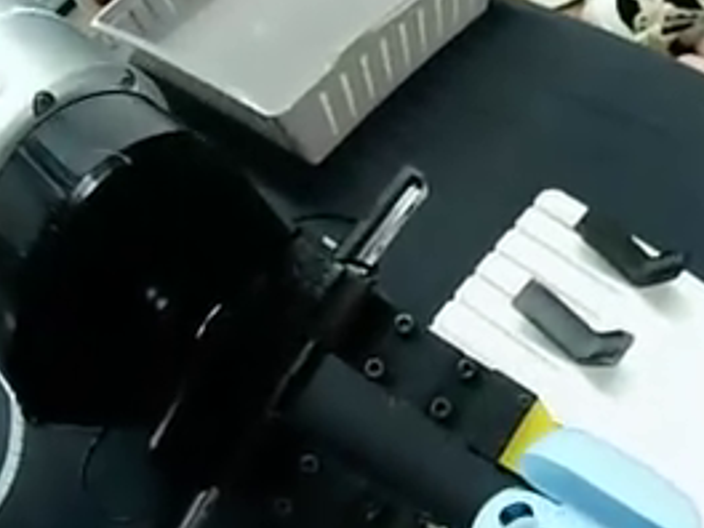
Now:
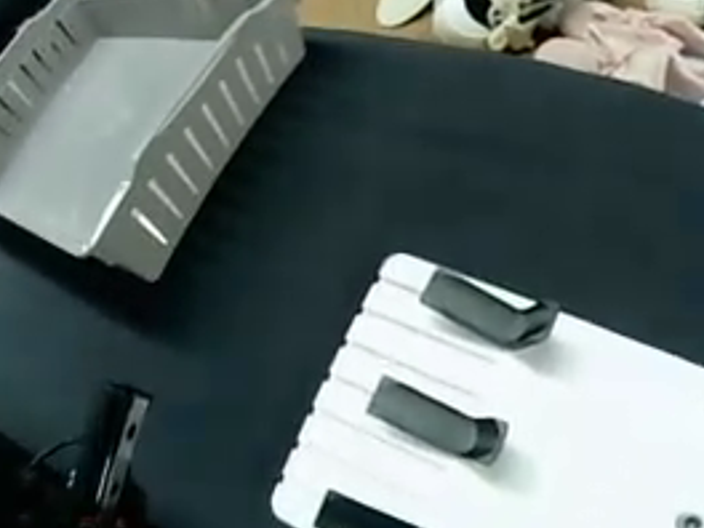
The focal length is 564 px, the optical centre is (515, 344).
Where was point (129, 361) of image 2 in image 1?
hidden
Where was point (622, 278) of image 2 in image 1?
out of view
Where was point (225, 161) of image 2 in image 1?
[402, 78]
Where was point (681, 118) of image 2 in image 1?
out of view
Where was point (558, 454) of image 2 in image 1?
[660, 380]
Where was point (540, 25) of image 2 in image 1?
[678, 40]
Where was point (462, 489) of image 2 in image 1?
[575, 386]
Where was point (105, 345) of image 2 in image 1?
hidden
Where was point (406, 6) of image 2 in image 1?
out of view
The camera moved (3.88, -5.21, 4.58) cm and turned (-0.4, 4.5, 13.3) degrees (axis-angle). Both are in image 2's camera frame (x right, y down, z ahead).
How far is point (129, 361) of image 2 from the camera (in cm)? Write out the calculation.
In image 1: hidden, so can't triangulate
Depth: about 30.5 cm
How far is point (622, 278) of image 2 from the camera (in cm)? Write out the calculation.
In image 1: out of view, so can't triangulate
Depth: about 31.0 cm
